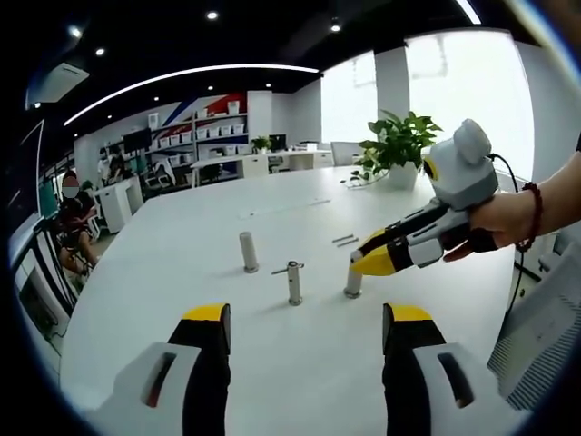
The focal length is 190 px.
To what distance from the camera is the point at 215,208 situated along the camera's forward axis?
0.597 meters

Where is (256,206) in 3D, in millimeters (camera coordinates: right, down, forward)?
(-142, -45, 591)

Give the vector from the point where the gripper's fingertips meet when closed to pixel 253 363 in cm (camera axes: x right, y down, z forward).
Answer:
(-5.3, 8.8, 3.8)

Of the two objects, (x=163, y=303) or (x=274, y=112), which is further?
(x=274, y=112)

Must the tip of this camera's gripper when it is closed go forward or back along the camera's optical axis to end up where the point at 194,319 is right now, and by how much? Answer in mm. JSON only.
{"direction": "back", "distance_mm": 39}

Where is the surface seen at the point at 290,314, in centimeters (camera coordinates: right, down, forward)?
(-1.4, 11.6, 21.9)

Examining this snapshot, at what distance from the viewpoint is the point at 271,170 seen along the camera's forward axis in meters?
4.313

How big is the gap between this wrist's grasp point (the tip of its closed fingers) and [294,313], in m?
0.120

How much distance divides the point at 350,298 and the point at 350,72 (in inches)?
165.19

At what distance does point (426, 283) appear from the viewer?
0.245 metres

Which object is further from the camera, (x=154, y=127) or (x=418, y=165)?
(x=154, y=127)

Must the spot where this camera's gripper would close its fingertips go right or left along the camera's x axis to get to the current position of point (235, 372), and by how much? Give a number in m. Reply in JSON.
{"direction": "left", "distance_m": 0.070}

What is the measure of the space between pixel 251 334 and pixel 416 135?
85.9 cm

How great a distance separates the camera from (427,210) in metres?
0.184

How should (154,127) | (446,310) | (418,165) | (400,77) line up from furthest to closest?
1. (154,127)
2. (400,77)
3. (418,165)
4. (446,310)

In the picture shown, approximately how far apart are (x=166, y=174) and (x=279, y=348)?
4721mm

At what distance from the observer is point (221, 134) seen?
450.4 cm

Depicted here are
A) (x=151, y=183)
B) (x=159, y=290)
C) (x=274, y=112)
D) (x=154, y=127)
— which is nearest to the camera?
(x=159, y=290)

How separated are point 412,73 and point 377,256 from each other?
3.030 m

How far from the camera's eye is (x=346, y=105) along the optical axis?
3.355 metres

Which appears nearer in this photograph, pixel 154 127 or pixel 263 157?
pixel 263 157

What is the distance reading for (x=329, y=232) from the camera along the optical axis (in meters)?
0.422

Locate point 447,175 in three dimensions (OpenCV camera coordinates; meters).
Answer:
(0.128, -0.040, 0.132)

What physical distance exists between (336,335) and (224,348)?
0.154 metres

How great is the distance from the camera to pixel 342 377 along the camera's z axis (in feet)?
0.451

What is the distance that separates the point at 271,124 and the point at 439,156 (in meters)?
5.921

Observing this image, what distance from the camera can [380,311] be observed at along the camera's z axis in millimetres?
213
